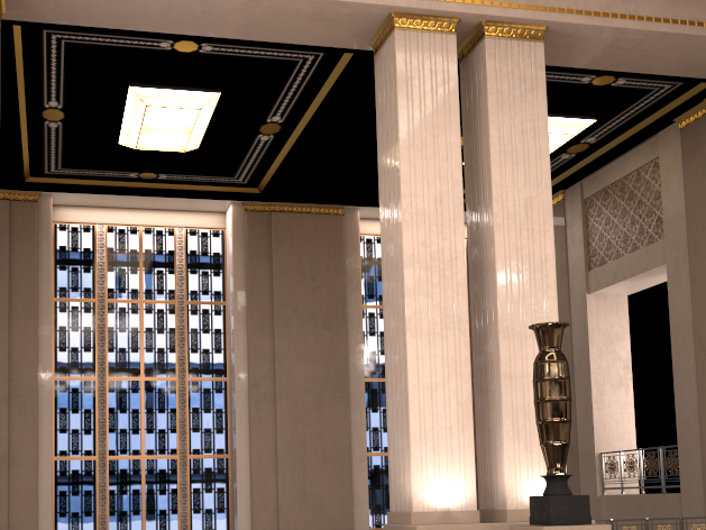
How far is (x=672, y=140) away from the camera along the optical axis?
14.6m

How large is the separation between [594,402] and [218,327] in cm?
642

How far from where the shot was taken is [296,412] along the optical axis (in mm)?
16538

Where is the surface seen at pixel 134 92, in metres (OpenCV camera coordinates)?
(-2.78, -2.16, 12.76)

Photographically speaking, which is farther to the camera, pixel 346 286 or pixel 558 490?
pixel 346 286

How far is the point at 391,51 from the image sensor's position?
1108 centimetres

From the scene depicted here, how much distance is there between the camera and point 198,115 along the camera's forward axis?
43.5ft

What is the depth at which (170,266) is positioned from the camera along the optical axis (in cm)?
1716

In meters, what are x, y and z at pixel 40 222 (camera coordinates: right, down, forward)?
(-5.10, -0.69, 16.10)

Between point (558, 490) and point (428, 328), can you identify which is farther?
point (428, 328)

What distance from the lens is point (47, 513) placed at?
15.0 metres

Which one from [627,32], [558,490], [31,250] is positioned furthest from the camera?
[31,250]

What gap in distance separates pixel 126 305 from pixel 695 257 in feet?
29.5

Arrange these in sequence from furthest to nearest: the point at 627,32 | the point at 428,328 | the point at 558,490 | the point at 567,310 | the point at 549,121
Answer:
the point at 567,310, the point at 549,121, the point at 627,32, the point at 428,328, the point at 558,490

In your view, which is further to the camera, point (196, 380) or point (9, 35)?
point (196, 380)

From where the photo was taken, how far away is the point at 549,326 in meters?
9.17

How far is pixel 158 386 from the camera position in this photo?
16595 mm

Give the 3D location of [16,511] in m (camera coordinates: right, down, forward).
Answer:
(-5.28, 3.83, 14.85)

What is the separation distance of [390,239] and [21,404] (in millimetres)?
7590

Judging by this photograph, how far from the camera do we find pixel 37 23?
1076cm

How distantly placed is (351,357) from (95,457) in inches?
185

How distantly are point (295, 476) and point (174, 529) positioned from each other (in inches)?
88.3

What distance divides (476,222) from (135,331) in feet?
25.0
